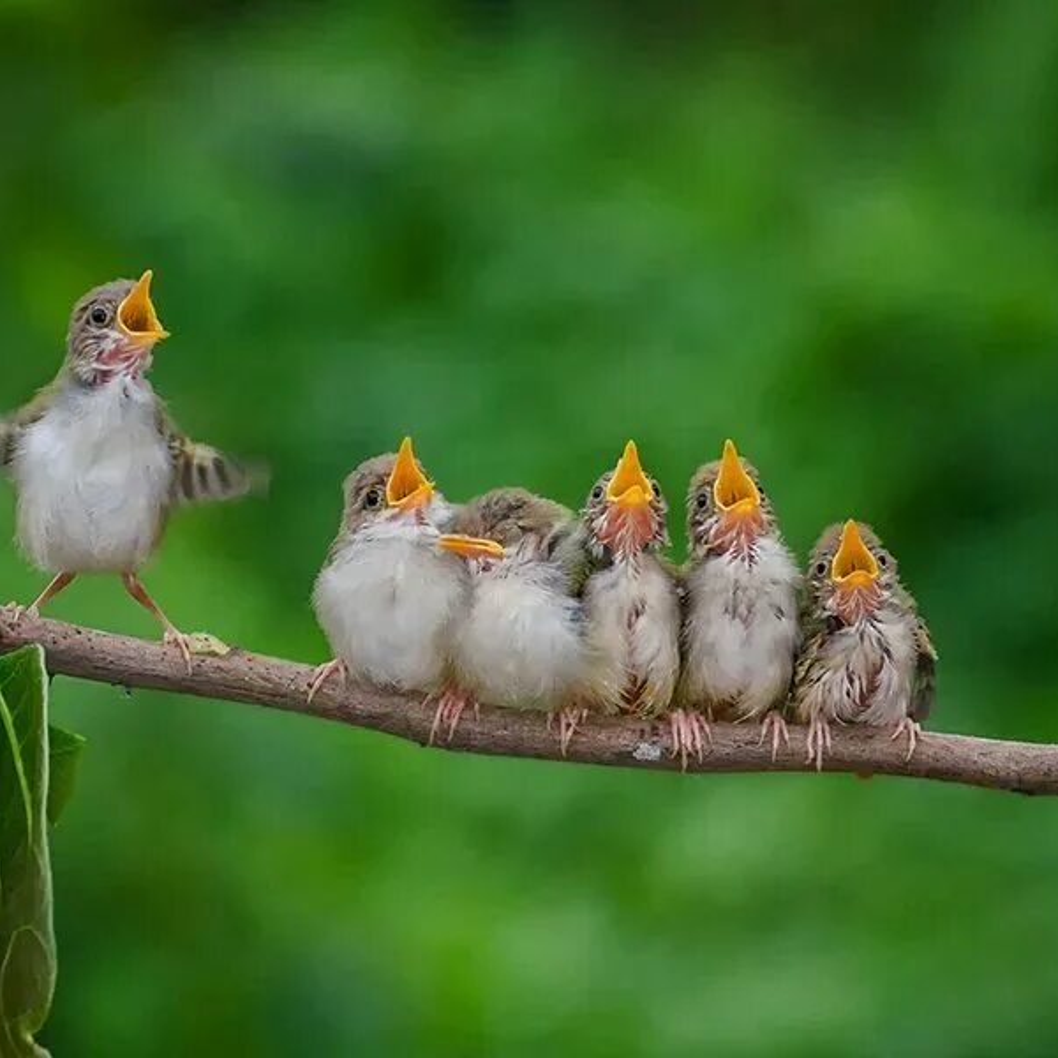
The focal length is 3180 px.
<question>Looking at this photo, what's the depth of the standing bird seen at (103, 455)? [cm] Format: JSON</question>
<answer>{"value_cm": 56.6}</answer>
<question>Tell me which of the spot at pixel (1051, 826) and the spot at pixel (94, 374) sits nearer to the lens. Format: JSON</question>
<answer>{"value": "spot at pixel (94, 374)"}</answer>
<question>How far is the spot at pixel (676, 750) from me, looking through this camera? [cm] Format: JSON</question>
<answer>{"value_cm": 51.9}</answer>
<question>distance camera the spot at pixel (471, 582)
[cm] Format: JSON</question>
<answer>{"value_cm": 59.4}</answer>
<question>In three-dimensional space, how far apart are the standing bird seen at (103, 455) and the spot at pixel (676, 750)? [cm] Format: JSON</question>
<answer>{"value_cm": 11.8}</answer>
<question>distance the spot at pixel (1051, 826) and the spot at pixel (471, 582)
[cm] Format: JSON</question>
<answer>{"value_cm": 27.4}</answer>
